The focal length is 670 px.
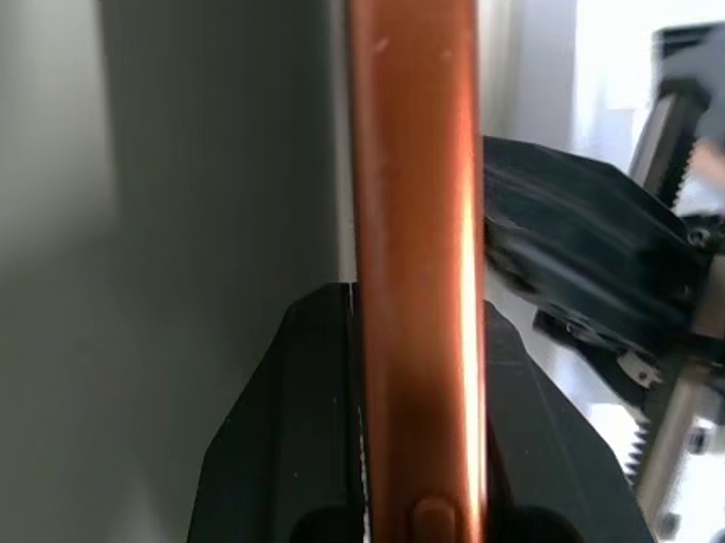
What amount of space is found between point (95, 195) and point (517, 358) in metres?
0.059

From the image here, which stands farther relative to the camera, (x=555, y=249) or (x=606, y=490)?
(x=555, y=249)

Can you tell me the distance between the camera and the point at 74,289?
86 millimetres

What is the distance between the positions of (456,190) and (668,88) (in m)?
0.147

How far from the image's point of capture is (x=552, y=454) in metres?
0.068

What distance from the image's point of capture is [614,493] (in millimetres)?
65

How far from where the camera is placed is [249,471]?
2.56 inches

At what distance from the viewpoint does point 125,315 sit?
0.305 feet

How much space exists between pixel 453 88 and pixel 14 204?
0.056m

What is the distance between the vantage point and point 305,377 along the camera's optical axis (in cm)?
7.2

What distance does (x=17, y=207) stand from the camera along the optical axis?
0.259ft

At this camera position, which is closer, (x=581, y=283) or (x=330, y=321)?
(x=330, y=321)

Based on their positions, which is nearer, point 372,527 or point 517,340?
point 372,527

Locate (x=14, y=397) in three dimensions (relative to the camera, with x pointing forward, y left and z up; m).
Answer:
(0.079, 0.043, -0.016)

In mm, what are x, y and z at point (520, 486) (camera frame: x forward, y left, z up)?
(64, -15, -20)

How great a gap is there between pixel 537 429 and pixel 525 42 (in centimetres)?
23.4

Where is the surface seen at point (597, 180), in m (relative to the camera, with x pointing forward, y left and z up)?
(0.139, -0.048, 0.019)

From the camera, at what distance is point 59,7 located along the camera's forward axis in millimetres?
83

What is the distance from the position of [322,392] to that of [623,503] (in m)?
0.031

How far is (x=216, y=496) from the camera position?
6.3 centimetres

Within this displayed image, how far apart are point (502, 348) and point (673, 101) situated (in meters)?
0.127

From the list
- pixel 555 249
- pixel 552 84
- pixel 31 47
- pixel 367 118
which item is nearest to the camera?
pixel 367 118

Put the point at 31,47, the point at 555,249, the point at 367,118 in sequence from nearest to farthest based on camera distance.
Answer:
the point at 367,118
the point at 31,47
the point at 555,249
